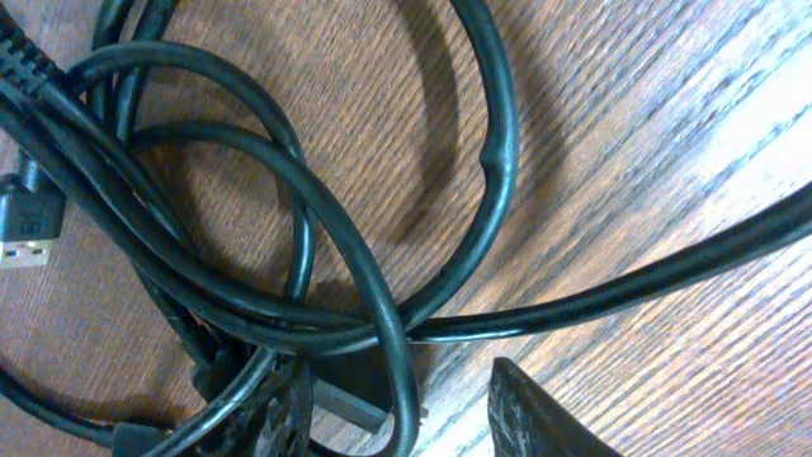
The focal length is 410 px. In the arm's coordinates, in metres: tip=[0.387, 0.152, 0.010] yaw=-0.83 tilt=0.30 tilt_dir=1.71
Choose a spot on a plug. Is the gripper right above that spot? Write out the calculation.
Plug: at (32, 198)
Spot straight below the gripper: (401, 378)
Error right in the image ≈ -0.117 m
Error up in the image ≈ 0.034 m
Image right, in the arm's axes = (cos(yaw), sin(yaw)) = (cos(-0.83), sin(-0.83)) = (0.675, -0.738)
Image up, in the arm's axes = (-sin(yaw), cos(yaw)) = (0.738, 0.675)
Move = error right · image right + error up · image up = -0.117 · (0.675, -0.738) + 0.034 · (0.738, 0.675) = (-0.054, 0.109) m
New position = tip + move = (0.387, 0.152) + (-0.054, 0.109) = (0.333, 0.261) m
Length of the move = √((-0.054)² + 0.109²) = 0.122 m
Lined up (within 0.02 m)? 0.122 ≥ 0.02, so no
